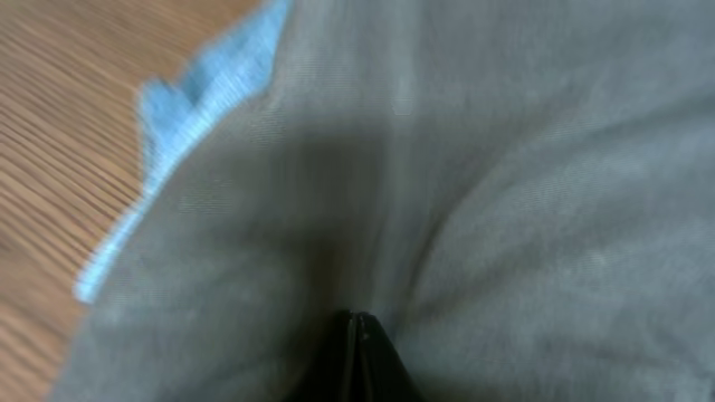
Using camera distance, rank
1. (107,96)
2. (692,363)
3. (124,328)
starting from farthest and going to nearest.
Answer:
(107,96), (124,328), (692,363)

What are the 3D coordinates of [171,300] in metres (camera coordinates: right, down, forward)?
(-0.078, 0.041, 0.150)

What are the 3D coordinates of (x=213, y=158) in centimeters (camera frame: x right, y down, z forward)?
(-6.4, -1.9, 15.9)

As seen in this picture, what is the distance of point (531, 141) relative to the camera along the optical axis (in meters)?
0.15

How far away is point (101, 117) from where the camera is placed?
191mm

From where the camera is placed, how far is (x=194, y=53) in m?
0.19

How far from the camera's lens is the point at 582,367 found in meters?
0.13

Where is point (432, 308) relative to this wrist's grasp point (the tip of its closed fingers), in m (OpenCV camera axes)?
(0.030, 0.008, 0.047)

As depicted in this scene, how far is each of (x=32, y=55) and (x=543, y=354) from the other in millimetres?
305

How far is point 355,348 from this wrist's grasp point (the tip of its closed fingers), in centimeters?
1.7

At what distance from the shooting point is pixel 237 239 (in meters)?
0.15

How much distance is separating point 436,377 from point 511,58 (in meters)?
0.14

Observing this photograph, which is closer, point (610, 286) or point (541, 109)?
point (610, 286)

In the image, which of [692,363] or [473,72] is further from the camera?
[473,72]

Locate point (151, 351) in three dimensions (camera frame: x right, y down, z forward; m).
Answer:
(-0.084, 0.061, 0.146)

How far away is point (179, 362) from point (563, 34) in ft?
0.72

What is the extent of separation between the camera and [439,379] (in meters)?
0.13

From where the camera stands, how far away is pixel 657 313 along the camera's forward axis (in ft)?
0.43

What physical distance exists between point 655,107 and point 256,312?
0.614 feet

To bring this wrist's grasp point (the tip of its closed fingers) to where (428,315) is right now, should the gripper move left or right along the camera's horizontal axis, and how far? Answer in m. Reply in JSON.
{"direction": "right", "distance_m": 0.028}

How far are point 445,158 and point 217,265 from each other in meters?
0.11

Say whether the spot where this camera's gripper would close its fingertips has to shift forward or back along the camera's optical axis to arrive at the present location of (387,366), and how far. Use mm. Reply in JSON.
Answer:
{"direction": "back", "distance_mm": 30}

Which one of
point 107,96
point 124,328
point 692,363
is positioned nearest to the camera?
point 692,363

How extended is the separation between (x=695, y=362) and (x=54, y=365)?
9.81 inches

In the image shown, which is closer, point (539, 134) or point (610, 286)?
point (610, 286)

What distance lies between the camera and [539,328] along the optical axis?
0.439 feet

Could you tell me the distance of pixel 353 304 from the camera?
0.488 feet
